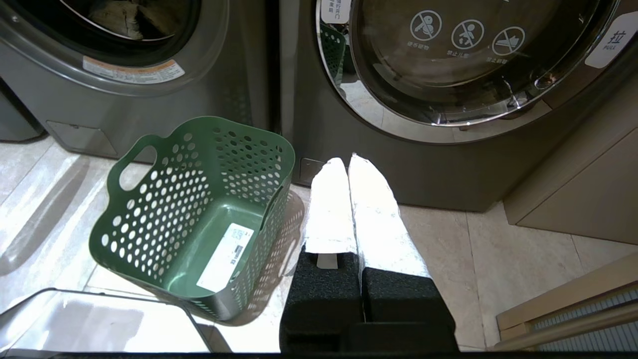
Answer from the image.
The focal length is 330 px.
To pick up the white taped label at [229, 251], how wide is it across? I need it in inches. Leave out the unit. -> 2.8
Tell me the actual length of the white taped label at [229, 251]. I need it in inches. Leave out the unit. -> 7.5
